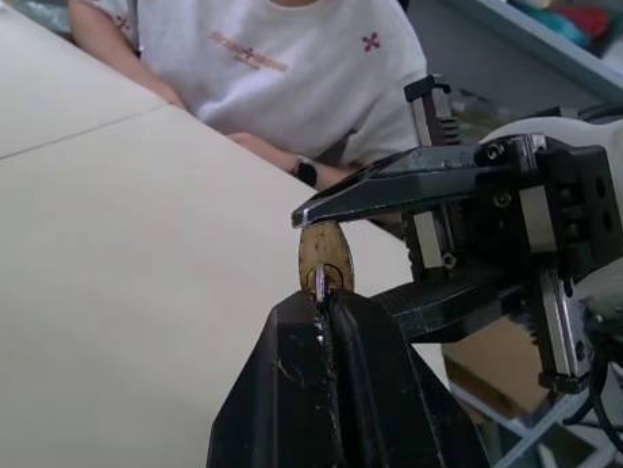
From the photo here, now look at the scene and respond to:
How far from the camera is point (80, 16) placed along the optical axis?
77.3 cm

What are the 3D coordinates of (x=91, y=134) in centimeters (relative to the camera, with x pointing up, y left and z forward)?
(8.4, 18.5, 44.0)

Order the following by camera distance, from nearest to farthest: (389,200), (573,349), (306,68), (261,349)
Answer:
1. (261,349)
2. (389,200)
3. (573,349)
4. (306,68)

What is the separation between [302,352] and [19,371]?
0.190 metres

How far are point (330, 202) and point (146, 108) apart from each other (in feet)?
1.755

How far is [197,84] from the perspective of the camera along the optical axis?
30.81 inches

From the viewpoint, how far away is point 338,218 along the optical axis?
4.49 inches

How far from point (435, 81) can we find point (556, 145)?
0.045 m

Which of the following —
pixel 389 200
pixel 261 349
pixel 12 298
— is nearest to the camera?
pixel 261 349

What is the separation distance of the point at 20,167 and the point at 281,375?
33.8 cm

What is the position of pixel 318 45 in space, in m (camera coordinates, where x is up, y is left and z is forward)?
(0.263, -0.008, 0.761)

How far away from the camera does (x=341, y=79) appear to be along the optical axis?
0.775 m

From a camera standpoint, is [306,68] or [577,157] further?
[306,68]

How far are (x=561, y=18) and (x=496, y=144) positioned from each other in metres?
1.508

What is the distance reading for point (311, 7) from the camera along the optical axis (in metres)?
0.742

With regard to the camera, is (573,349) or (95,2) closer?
(573,349)

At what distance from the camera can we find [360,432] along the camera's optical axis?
63 mm

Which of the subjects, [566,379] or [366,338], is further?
[566,379]

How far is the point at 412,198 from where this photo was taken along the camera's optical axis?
5.27 inches

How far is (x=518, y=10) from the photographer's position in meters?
1.433

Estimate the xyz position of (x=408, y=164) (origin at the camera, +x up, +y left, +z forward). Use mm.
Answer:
(17, -24, 135)

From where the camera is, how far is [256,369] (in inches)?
2.76

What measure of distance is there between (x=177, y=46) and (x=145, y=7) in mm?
74
